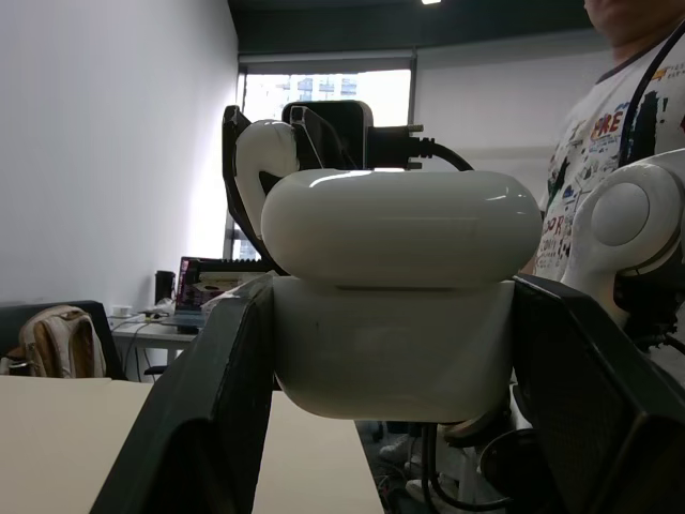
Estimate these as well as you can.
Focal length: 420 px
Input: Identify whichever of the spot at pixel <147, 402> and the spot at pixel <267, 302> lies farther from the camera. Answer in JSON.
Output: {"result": "spot at pixel <267, 302>"}
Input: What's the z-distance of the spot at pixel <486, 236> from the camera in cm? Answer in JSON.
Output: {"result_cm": 7.7}
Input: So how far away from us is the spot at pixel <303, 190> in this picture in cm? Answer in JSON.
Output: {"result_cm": 8.0}
